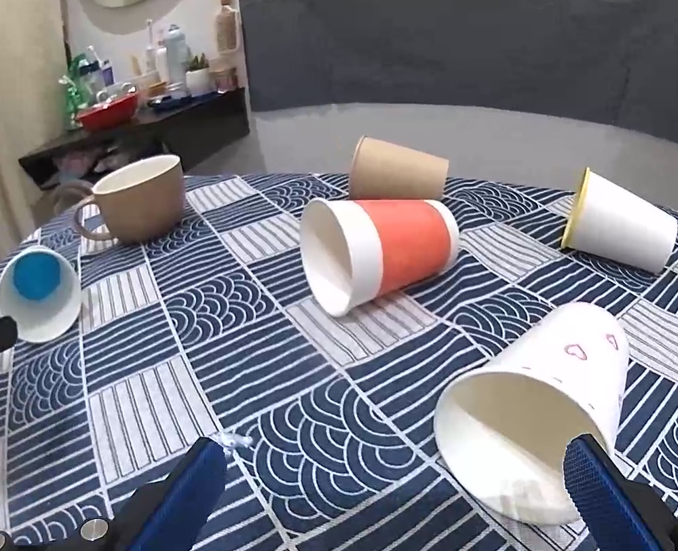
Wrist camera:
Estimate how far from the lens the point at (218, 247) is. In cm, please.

38 centimetres

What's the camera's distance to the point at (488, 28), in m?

0.77 metres

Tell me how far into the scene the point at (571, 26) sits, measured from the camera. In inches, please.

28 inches

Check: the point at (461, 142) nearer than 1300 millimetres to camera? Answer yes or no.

yes

